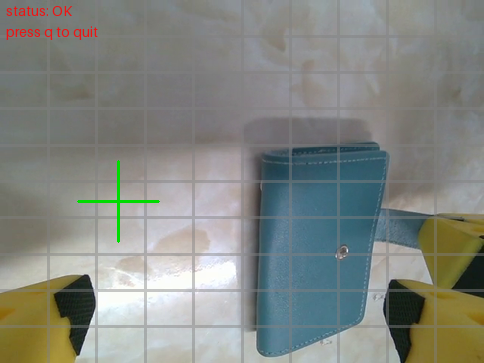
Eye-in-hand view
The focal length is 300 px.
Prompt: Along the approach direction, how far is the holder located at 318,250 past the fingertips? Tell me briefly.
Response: Close to 0.050 metres.

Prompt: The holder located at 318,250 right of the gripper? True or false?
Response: true

